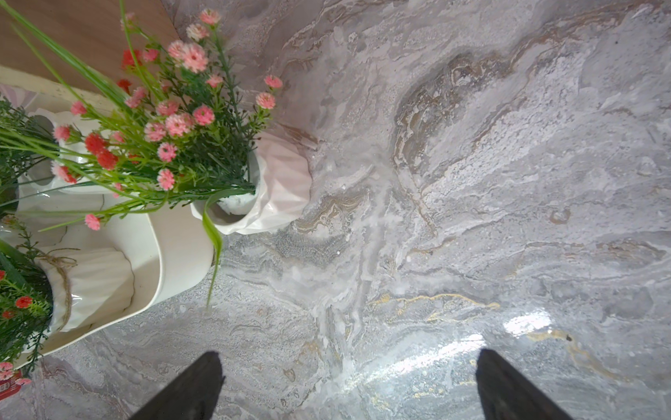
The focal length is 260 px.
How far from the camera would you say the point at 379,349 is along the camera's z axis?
26.2 cm

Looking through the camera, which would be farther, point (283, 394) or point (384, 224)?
point (283, 394)

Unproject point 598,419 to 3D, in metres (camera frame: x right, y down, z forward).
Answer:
(0.211, 0.157, 0.201)

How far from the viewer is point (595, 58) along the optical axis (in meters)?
0.195

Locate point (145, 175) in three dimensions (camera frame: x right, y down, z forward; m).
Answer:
(-0.112, -0.019, 0.161)

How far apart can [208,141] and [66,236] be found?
43.1cm

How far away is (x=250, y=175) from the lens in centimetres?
21.0

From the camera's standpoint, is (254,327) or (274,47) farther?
(254,327)

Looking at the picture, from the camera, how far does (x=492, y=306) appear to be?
225mm

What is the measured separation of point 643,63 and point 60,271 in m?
0.583

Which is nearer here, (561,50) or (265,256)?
(561,50)

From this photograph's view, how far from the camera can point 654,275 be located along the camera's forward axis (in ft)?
0.612

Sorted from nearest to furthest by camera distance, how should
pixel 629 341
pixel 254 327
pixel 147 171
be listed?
pixel 147 171
pixel 629 341
pixel 254 327

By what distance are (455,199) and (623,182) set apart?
0.118 metres

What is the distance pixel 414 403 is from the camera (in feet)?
0.825

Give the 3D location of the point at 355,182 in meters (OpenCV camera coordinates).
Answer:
(0.021, -0.026, 0.265)

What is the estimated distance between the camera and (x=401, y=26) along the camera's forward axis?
244mm

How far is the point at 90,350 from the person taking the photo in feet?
1.386

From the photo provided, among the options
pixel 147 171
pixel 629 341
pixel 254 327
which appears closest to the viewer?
pixel 147 171

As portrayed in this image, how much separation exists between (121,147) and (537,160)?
287 mm

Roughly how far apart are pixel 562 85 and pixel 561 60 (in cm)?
1.8

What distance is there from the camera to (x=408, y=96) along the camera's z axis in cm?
24.4

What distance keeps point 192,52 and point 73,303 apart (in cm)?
35.5
